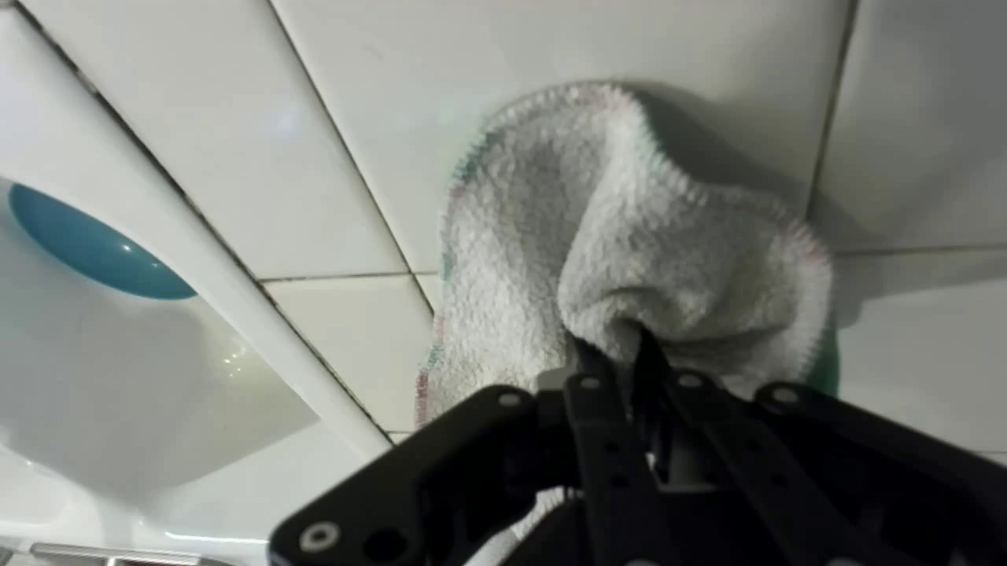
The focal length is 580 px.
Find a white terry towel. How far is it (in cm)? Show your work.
Pixel: (628, 251)
Edge pixels: (440, 260), (808, 226)
Apparent size = sqrt((808 - 440)^2 + (260 - 226)^2) = 370 px
Physical size ≈ 9.4 cm
Depth = focal length * physical size / apparent size = 580 * 9.4 / 370 = 14.7 cm
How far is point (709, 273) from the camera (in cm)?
14.2
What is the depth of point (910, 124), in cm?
12.0
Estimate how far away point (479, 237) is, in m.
0.154
